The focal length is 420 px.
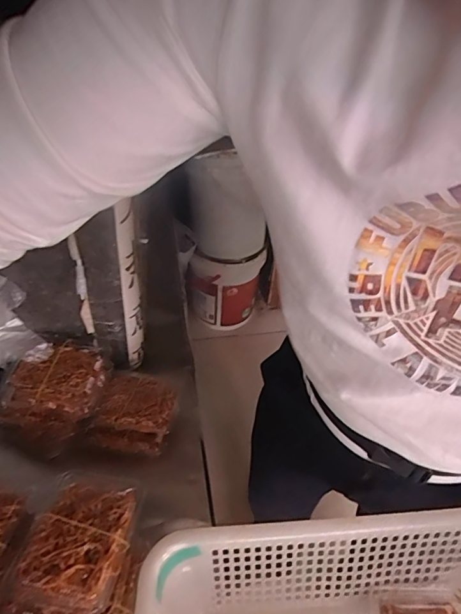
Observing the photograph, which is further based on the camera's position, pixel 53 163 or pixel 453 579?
pixel 453 579

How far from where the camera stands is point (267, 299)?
2.026 meters

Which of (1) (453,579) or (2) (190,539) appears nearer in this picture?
(2) (190,539)

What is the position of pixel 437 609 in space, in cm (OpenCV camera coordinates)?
(20.2, 29.6, 41.4)

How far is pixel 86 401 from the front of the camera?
0.527m

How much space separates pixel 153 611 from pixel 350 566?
19.1 centimetres

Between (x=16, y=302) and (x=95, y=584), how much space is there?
0.317 metres

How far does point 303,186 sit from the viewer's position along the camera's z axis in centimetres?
22.7

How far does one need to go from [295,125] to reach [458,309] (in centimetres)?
15.6

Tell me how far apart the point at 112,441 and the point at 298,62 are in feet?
1.649

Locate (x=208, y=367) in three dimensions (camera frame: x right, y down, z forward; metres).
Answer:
(-0.081, 0.223, 1.564)

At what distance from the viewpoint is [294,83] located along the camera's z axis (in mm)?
180

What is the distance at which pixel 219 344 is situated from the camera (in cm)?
168.9

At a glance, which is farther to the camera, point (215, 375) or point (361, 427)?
point (215, 375)

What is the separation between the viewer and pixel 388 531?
39.8cm

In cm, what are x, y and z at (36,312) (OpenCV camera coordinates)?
(-25.5, 0.7, 55.8)

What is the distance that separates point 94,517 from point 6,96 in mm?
358

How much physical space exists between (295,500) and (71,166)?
76.7 cm

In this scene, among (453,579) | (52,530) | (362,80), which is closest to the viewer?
(362,80)

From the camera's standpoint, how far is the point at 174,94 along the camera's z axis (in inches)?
8.07

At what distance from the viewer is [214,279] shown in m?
1.644

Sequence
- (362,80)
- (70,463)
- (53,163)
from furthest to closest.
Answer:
(70,463)
(53,163)
(362,80)

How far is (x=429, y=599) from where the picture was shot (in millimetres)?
420
